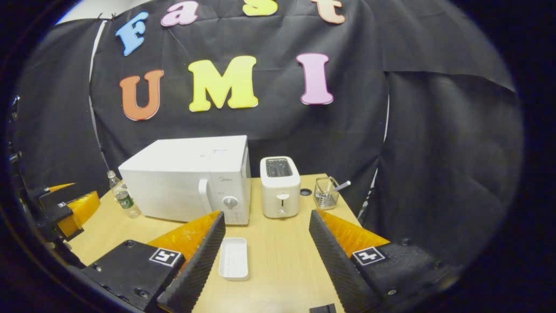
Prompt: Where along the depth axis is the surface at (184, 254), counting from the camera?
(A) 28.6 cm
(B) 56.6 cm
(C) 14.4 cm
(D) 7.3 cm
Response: (D) 7.3 cm

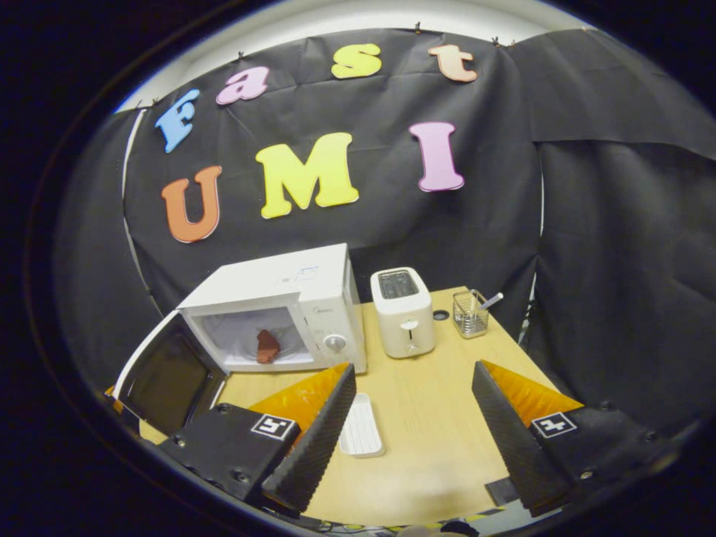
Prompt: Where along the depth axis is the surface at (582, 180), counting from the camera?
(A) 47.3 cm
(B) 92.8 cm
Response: (A) 47.3 cm

